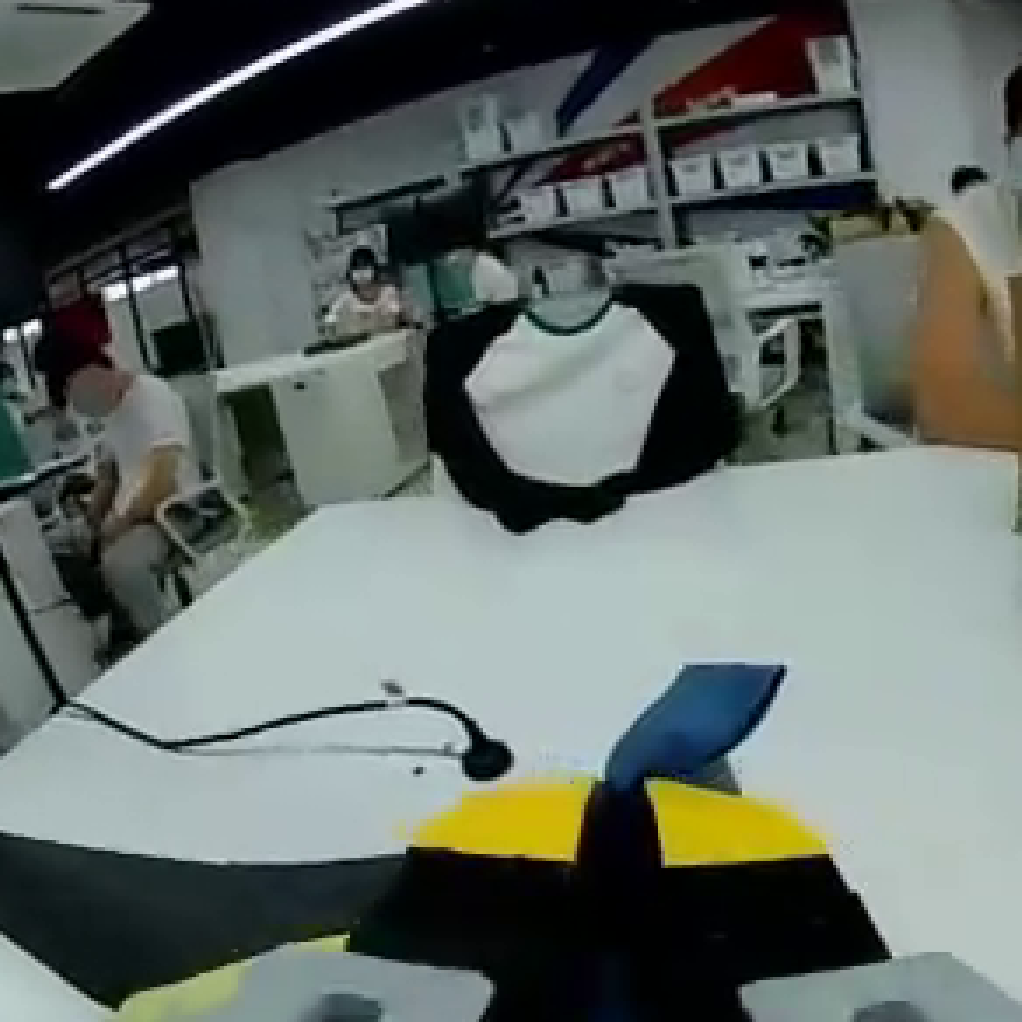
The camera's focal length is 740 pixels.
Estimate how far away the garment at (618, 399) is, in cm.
112.1
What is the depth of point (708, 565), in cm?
74.0
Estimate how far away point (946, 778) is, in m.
0.389
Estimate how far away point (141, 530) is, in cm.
190.5
